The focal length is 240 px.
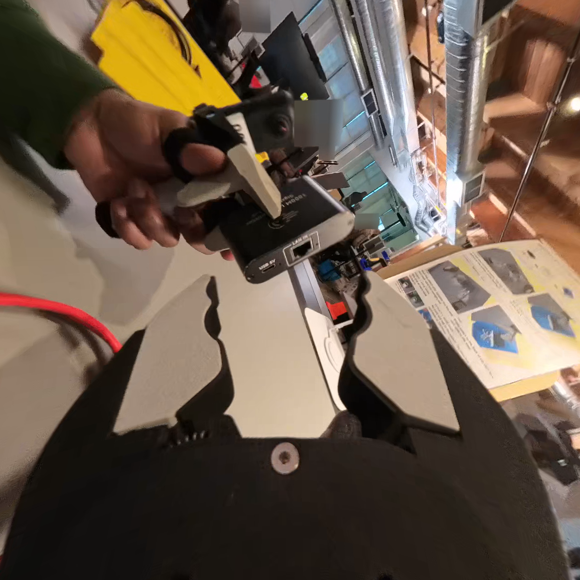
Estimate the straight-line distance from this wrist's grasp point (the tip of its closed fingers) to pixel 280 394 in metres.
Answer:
0.247

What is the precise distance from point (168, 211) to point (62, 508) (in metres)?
0.191

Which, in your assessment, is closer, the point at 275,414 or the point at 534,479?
the point at 534,479

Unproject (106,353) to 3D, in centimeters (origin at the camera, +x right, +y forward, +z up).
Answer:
(-14.0, 18.5, -4.8)

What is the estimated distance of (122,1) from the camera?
15.21 inches

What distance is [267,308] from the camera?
42.6 centimetres

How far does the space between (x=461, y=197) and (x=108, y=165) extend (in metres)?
5.049

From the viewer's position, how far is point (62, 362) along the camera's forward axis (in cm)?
16.1

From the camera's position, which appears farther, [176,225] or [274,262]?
[176,225]

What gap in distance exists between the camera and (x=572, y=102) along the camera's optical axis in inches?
90.58

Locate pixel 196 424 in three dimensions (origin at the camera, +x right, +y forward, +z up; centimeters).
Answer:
(-2.6, 6.7, -3.7)

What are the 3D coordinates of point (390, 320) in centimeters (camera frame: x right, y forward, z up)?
(3.8, 9.2, -1.1)

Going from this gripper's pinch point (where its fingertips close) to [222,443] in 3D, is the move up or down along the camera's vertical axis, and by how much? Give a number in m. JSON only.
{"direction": "down", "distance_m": 0.041}

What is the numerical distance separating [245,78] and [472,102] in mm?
2615

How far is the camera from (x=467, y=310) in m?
0.515

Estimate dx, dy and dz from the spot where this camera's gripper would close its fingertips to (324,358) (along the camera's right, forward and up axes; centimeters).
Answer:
(7.4, 37.1, -15.4)

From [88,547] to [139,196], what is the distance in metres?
0.200

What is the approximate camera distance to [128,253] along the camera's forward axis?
244mm

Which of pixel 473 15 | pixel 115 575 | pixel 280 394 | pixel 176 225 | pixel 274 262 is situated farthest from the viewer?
pixel 473 15

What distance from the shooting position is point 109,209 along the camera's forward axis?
0.195 metres

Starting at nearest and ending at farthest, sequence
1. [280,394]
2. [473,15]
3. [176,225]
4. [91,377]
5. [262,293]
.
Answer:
[91,377]
[176,225]
[280,394]
[262,293]
[473,15]

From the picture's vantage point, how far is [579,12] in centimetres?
186.4

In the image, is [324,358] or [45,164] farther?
[324,358]

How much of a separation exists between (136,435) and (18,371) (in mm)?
150

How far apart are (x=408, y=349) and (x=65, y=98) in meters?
0.274

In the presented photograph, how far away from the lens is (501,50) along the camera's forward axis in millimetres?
2941

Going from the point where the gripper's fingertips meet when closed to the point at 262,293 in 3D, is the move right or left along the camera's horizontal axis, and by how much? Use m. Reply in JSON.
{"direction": "left", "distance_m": 0.048}
